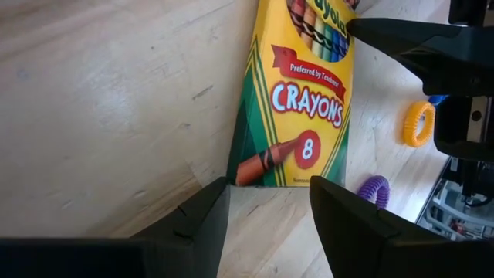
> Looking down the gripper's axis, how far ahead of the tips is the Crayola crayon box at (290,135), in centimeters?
about 0.7cm
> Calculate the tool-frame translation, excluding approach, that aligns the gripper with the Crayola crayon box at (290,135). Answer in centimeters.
right: 0.8cm, up: 2.0cm
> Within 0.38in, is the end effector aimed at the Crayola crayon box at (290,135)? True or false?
false
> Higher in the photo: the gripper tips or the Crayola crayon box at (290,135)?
the Crayola crayon box at (290,135)
